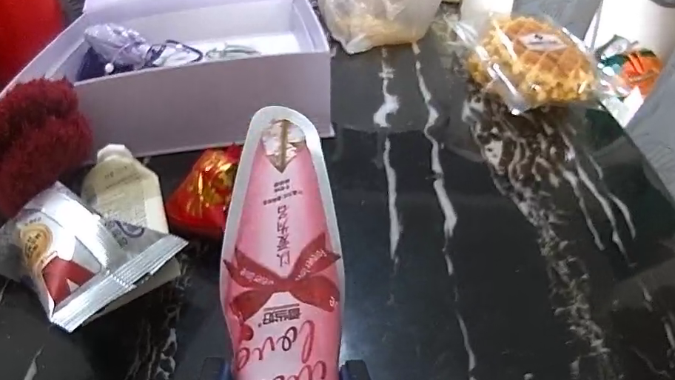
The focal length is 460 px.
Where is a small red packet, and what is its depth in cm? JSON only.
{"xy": [206, 191], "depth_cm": 20.7}
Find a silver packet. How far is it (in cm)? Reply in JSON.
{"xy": [73, 258], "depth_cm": 15.5}
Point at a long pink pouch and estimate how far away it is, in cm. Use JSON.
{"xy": [288, 265], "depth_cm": 13.7}
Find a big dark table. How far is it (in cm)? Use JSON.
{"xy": [554, 265], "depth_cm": 19.6}
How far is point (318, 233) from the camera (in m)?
0.142
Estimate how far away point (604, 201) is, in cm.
22.9
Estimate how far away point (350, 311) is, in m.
0.187
